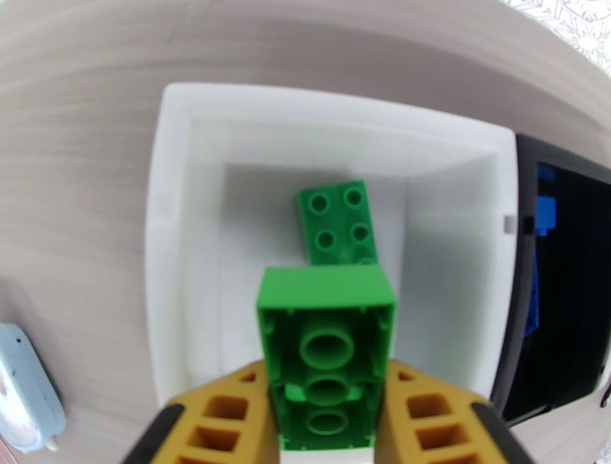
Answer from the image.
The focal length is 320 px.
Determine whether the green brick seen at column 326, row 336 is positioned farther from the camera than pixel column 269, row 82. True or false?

False.

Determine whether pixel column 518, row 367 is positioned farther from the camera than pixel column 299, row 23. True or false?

True.

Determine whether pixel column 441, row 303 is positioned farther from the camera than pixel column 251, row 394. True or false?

True.

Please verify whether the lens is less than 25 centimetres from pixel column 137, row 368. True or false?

True.

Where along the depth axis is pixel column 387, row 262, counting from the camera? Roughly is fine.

17 centimetres.

